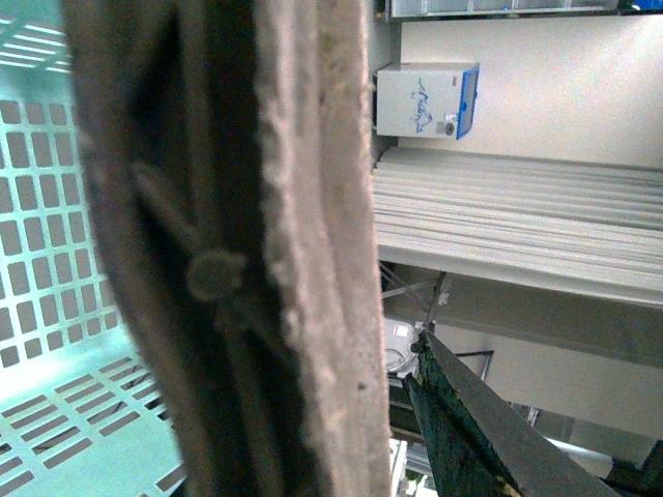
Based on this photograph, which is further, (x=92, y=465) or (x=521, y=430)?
(x=92, y=465)

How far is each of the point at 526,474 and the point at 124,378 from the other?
318 millimetres

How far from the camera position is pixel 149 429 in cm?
26.9

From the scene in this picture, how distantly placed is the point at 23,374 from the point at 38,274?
0.070m

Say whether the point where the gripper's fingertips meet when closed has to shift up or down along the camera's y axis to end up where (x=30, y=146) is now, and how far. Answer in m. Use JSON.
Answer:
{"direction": "up", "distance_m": 0.090}

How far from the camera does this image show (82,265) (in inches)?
11.95

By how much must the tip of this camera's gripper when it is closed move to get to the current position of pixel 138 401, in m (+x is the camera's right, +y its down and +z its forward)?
(-0.145, 0.083, 0.189)

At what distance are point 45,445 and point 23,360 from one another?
0.203ft

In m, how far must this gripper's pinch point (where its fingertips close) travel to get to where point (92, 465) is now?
0.232

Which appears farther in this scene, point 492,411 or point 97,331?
point 97,331

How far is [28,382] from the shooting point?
0.940ft

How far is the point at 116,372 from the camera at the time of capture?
0.320 m

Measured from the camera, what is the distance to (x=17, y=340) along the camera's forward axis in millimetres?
278

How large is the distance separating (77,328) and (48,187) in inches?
4.23

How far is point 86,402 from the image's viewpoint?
290mm

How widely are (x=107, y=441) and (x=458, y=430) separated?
26.3 centimetres

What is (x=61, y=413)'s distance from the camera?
27.9cm

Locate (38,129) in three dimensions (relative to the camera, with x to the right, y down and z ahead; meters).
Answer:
(-0.188, -0.080, 0.263)

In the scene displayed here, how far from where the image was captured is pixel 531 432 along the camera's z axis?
70mm

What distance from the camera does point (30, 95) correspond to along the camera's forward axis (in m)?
0.253

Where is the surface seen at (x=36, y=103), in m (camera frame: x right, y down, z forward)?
(-0.186, -0.095, 0.258)

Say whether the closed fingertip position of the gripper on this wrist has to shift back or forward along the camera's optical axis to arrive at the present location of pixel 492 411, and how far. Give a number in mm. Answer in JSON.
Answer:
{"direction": "back", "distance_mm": 27}

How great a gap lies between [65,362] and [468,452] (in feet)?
1.073

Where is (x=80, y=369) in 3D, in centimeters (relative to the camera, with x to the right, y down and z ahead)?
(-19.3, 8.9, 31.5)

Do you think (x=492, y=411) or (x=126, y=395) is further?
(x=126, y=395)
